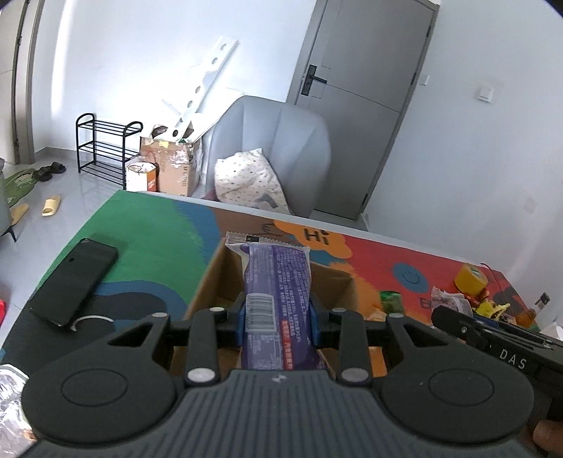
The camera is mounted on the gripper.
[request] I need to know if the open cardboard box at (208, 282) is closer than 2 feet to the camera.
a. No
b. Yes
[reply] b
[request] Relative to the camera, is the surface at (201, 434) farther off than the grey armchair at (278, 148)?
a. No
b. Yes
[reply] a
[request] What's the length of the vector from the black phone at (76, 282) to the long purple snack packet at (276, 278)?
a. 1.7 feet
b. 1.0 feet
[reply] b
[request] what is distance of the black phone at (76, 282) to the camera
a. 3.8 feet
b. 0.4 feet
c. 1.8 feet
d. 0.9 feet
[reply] d
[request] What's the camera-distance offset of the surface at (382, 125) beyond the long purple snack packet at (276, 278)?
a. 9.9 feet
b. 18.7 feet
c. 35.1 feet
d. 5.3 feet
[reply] d
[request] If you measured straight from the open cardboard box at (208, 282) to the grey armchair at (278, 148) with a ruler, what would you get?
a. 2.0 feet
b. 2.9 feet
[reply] b
